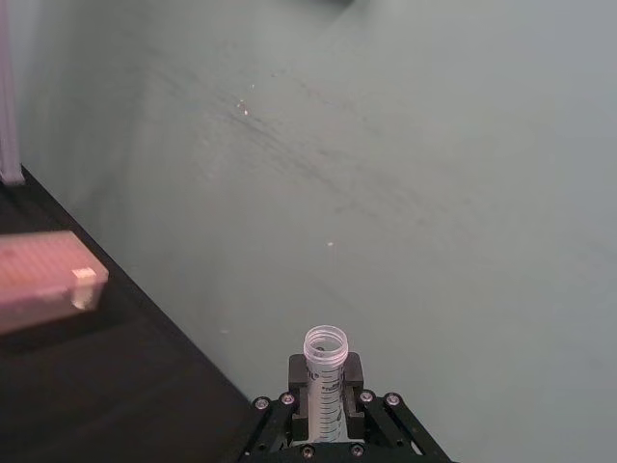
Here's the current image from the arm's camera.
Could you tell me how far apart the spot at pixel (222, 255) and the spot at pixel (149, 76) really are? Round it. 47 cm
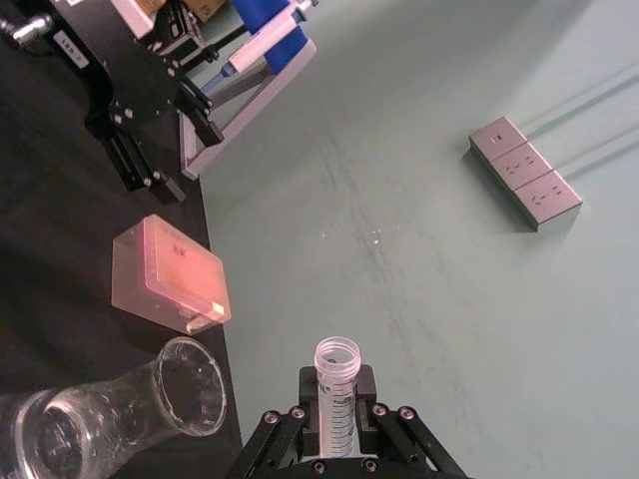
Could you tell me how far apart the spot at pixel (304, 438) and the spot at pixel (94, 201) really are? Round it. 36 cm
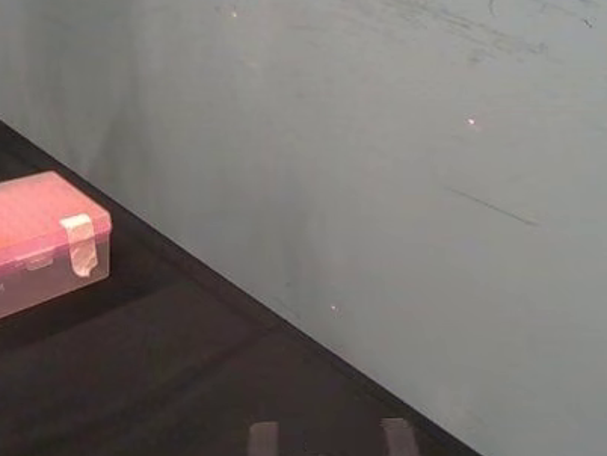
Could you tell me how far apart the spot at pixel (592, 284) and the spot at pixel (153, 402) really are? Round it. 48 cm
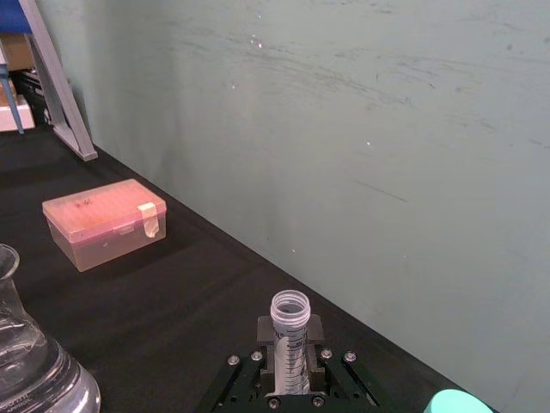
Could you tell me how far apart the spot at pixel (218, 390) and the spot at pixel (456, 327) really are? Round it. 70 cm
